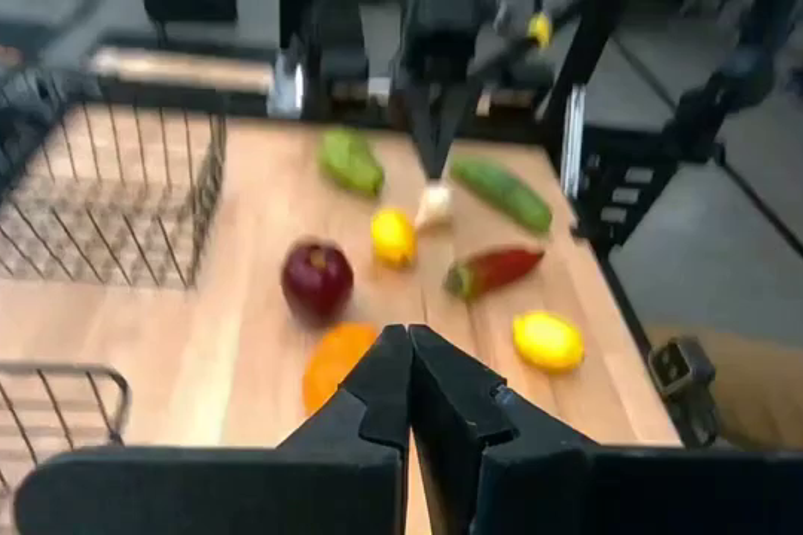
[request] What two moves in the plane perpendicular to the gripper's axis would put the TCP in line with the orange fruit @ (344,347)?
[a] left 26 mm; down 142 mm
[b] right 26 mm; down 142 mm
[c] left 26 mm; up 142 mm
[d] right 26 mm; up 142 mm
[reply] a
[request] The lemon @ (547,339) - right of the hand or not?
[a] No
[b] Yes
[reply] b
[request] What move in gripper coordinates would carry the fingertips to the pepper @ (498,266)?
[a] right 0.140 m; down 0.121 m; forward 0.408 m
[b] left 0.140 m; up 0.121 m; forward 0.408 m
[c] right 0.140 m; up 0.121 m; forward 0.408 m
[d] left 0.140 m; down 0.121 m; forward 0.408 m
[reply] a
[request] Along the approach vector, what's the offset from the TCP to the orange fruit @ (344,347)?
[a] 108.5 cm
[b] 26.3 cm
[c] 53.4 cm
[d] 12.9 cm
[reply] b
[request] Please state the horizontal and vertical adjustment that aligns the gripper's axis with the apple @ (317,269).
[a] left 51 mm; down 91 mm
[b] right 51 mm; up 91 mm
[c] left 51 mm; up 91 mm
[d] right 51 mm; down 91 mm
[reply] a
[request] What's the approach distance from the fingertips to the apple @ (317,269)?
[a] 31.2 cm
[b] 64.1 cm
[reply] a
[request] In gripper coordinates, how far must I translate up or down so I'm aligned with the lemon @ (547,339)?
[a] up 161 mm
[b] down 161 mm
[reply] b
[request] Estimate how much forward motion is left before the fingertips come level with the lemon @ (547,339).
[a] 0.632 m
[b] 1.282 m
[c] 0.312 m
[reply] c
